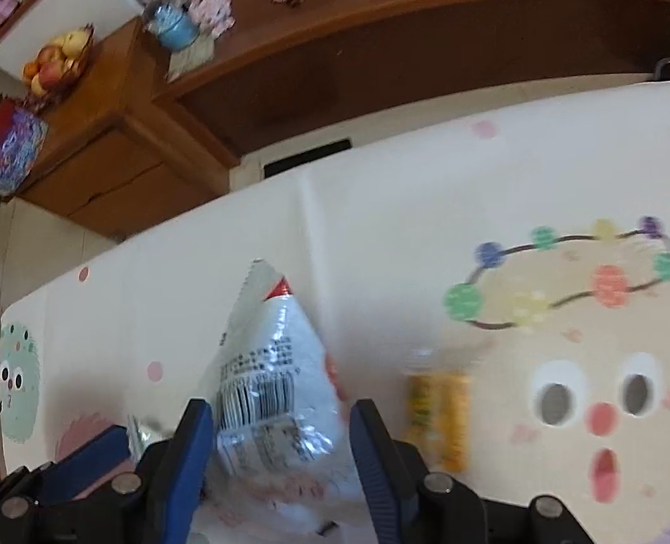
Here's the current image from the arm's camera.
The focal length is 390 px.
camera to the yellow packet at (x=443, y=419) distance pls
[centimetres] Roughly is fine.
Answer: 14 centimetres
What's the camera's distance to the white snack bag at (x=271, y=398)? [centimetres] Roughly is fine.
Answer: 12 centimetres
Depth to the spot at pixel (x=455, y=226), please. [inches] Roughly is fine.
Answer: 7 inches
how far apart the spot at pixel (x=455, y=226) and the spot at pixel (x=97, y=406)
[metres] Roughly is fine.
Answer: 0.25 metres
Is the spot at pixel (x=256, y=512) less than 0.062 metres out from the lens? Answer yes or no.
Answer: no
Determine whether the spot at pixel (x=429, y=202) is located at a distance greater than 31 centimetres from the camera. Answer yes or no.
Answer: no
